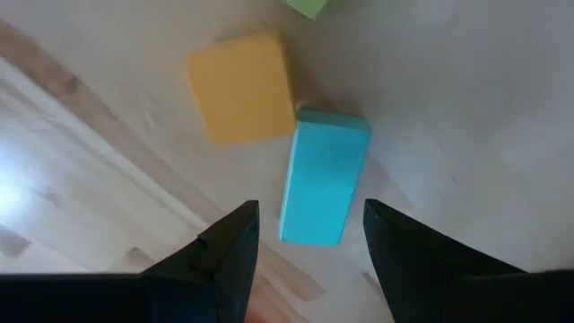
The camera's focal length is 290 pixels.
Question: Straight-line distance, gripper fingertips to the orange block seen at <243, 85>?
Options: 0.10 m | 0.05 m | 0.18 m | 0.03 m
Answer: 0.05 m

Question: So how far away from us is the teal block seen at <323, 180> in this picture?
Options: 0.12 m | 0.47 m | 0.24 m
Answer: 0.12 m

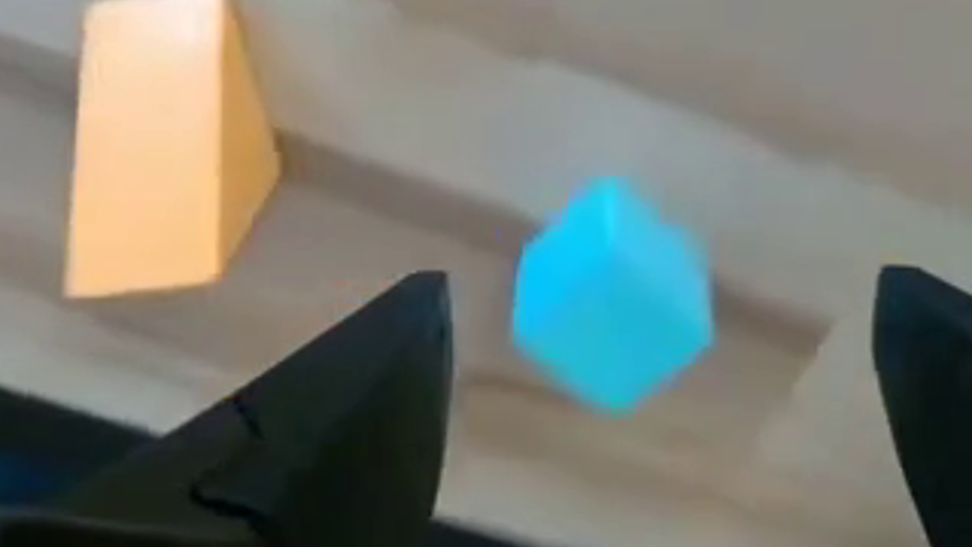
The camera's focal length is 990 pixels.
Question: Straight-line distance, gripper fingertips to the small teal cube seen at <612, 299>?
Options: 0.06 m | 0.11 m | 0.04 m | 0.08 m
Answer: 0.08 m

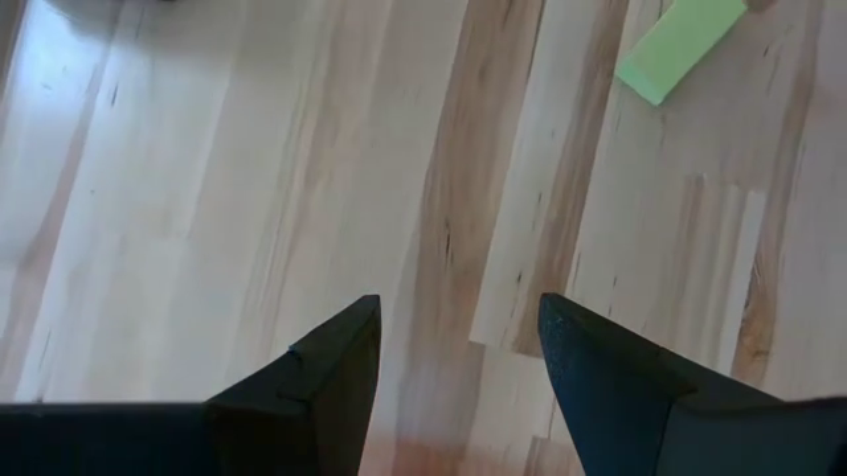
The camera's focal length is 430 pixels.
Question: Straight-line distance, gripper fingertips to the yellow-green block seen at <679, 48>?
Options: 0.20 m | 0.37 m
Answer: 0.20 m

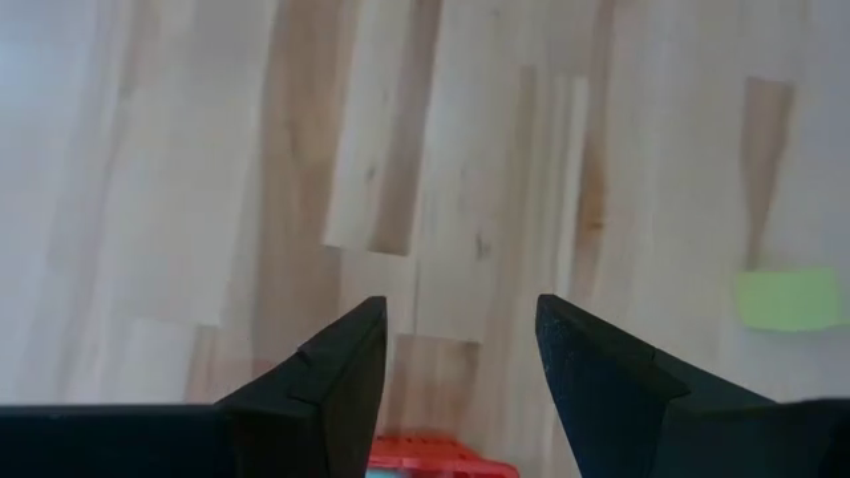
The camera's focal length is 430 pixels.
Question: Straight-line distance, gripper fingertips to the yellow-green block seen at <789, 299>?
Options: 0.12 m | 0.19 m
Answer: 0.19 m

